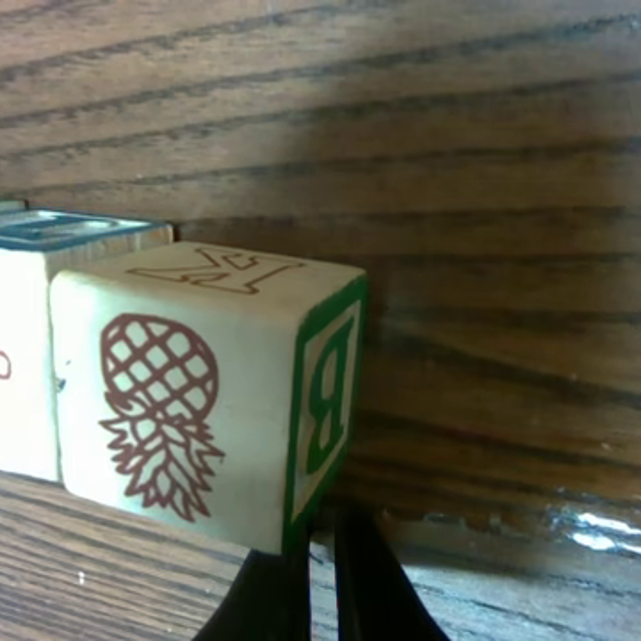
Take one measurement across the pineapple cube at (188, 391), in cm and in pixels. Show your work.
Real size ≈ 3.9 cm
Edge pixels: (55, 372), (351, 415)
Apparent size = √((351 − 55)² + (415 − 372)²) = 299 px
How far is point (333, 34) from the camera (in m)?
0.08
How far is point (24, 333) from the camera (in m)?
0.07
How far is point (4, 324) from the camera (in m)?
0.07
